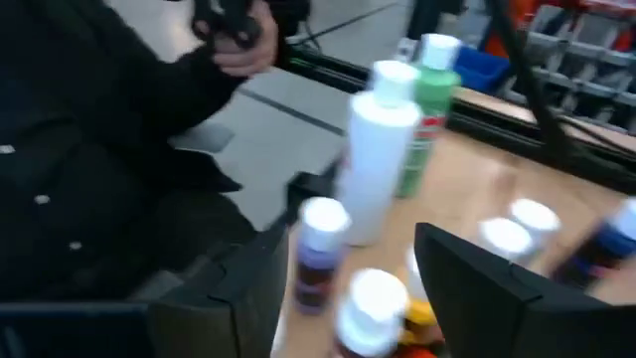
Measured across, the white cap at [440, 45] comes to 30 mm.
